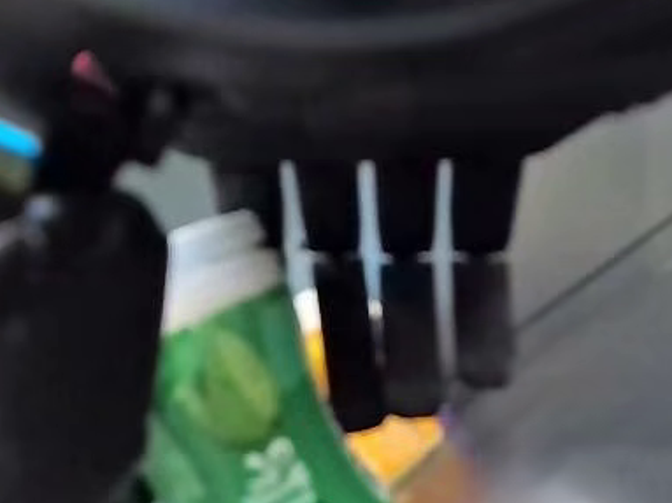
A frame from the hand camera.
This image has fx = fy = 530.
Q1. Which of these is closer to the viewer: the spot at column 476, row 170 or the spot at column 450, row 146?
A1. The spot at column 450, row 146.

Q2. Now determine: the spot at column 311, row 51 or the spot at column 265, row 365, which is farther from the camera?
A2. The spot at column 265, row 365.

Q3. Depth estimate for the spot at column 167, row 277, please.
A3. Around 67 millimeters.

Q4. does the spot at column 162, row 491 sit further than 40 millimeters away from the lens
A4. Yes.

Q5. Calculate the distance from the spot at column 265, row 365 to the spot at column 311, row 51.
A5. Around 52 millimeters.

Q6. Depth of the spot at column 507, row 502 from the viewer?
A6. Around 91 millimeters.

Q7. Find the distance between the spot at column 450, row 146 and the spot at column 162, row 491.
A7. Around 71 millimeters.

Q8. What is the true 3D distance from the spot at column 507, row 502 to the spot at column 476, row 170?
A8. Around 60 millimeters.

